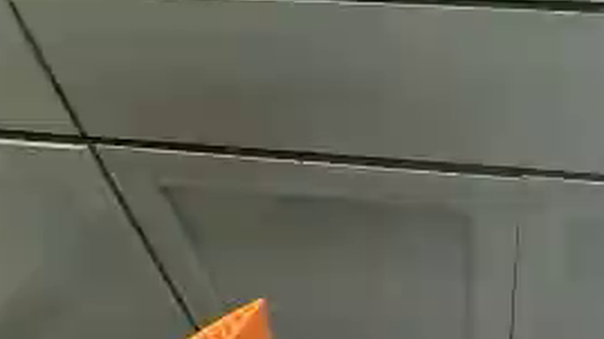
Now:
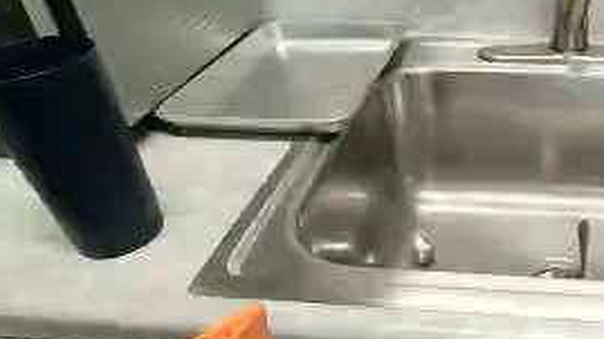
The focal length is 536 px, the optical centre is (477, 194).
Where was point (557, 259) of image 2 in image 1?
hidden
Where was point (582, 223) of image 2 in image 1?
out of view
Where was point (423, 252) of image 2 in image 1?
hidden
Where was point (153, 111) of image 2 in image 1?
out of view
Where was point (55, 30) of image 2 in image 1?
out of view
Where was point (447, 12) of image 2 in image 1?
out of view
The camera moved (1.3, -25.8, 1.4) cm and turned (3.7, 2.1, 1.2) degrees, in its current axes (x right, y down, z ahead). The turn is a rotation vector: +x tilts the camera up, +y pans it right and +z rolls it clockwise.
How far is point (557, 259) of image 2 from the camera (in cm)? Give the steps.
In image 1: hidden, so can't triangulate
Depth: about 75.9 cm
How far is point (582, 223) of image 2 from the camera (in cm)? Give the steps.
In image 1: out of view, so can't triangulate
Depth: about 80.5 cm
